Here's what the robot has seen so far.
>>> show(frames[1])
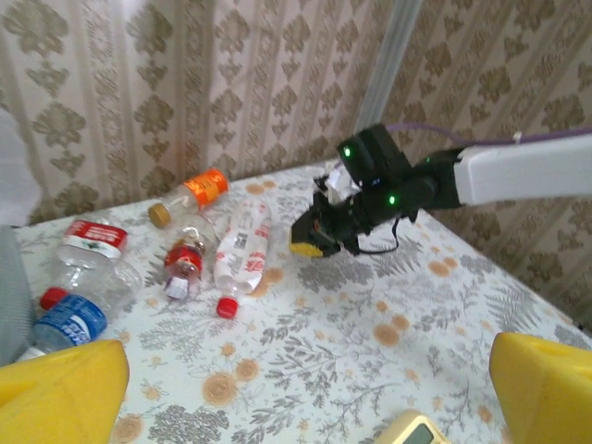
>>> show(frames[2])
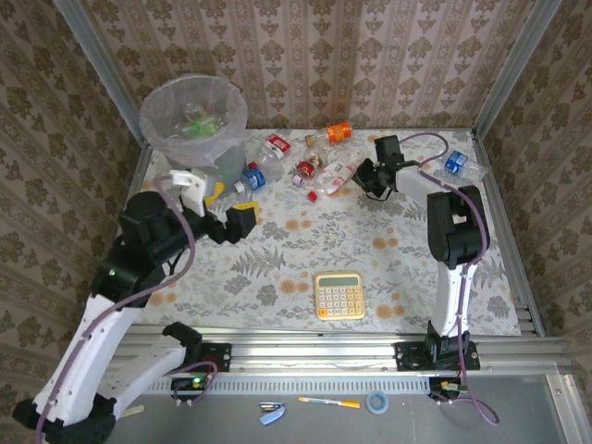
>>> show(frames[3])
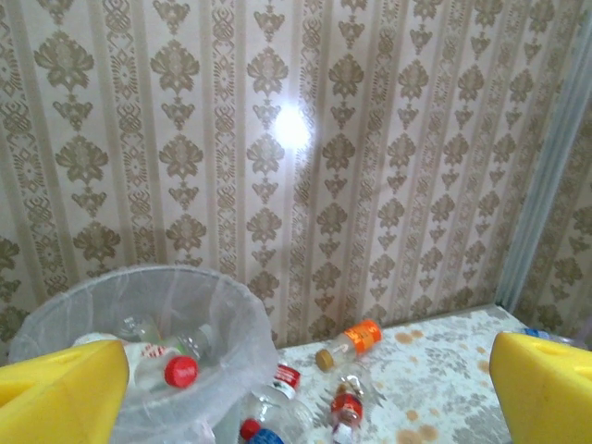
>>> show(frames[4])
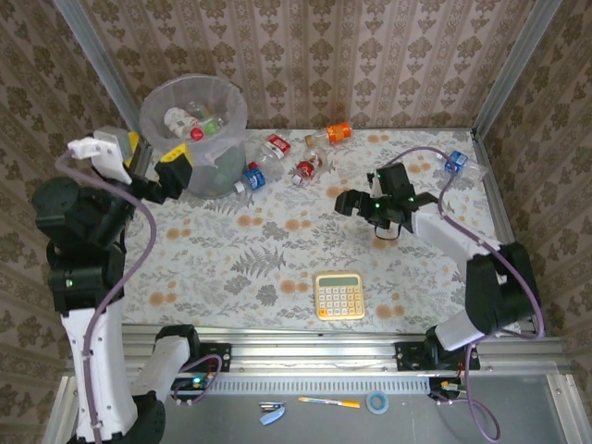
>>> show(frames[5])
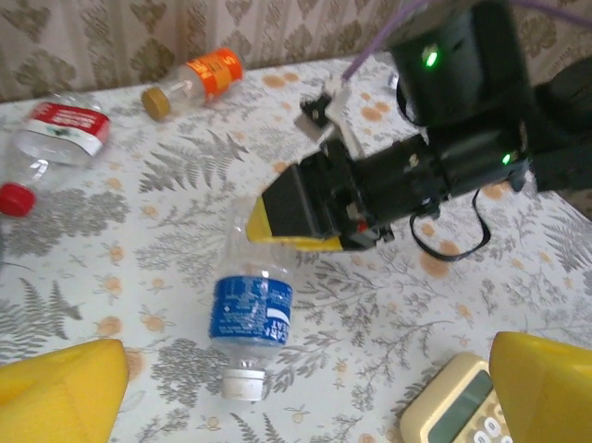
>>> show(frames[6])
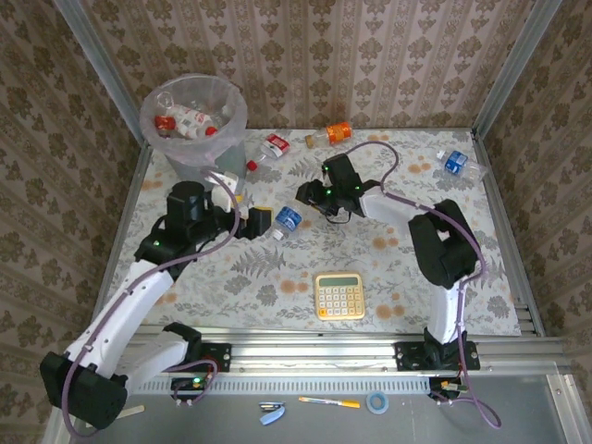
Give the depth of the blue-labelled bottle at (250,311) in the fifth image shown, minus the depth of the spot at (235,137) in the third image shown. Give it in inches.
-13.1

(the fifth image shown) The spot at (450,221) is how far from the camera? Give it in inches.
20.5

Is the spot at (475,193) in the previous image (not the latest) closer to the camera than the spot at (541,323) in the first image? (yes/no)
Yes

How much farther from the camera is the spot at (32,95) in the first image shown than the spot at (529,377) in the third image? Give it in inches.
16.2

